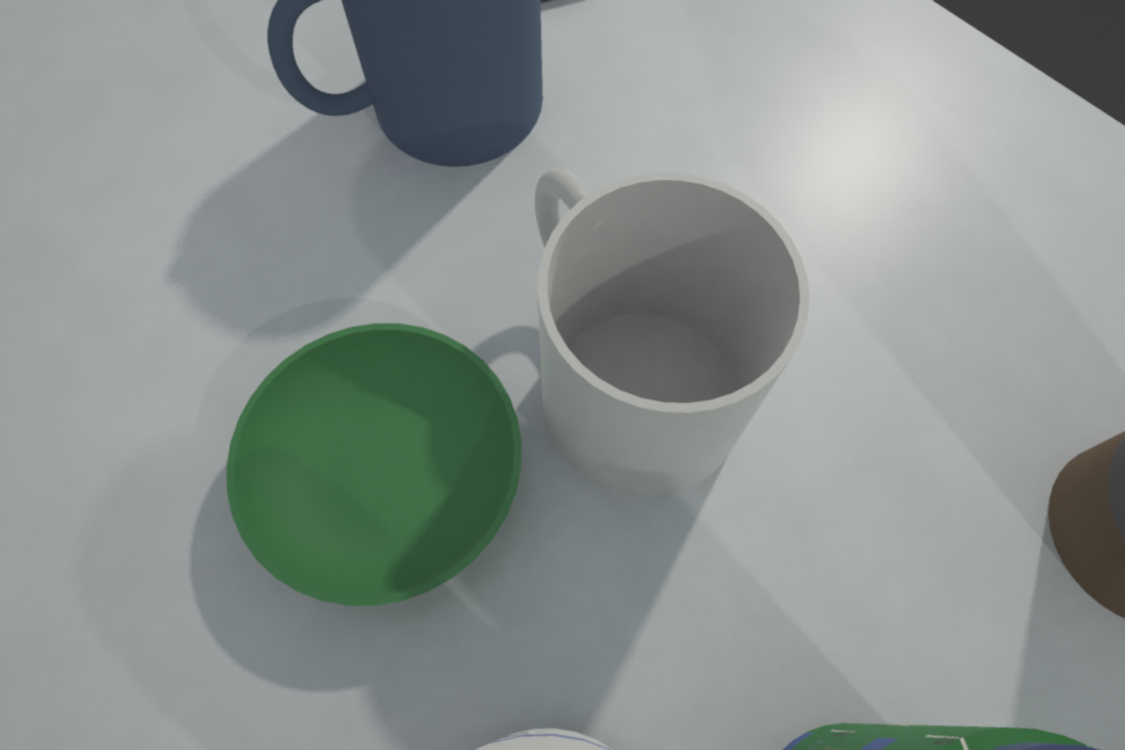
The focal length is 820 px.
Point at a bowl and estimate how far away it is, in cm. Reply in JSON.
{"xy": [373, 464], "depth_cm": 34.1}
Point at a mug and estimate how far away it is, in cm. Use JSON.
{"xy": [431, 73], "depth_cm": 34.5}
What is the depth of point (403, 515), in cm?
33.3
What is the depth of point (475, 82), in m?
0.353
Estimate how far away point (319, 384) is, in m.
0.344
